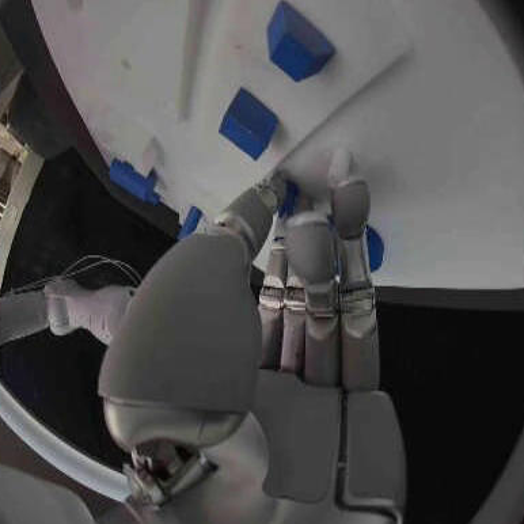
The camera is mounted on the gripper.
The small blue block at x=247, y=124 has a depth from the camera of 69 millimetres.
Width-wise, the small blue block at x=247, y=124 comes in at 20 millimetres.
